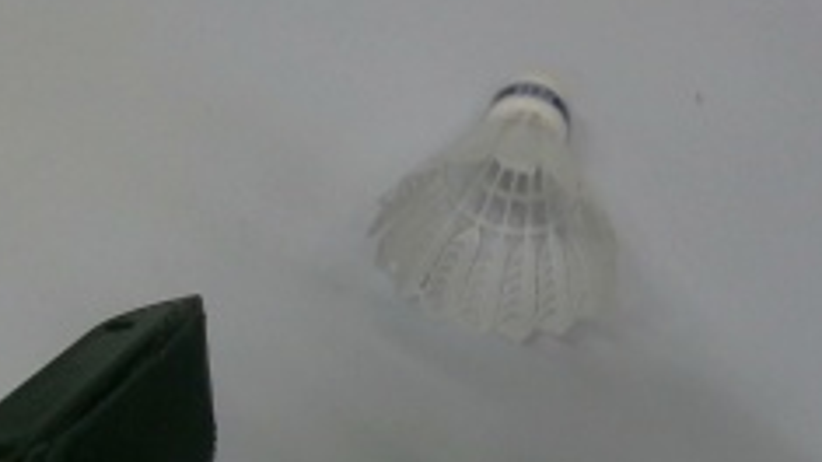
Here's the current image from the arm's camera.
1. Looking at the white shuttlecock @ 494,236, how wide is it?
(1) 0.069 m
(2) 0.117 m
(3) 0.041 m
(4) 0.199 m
1
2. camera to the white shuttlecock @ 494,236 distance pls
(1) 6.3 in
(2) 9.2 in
2
